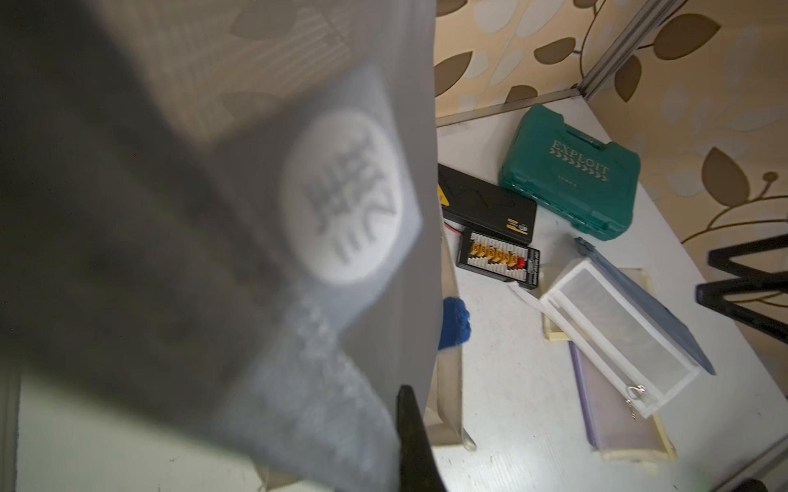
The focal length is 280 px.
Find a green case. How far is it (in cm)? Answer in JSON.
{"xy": [566, 170], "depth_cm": 50.5}
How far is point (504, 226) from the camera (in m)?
0.484
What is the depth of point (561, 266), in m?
0.499
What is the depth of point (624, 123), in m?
0.645
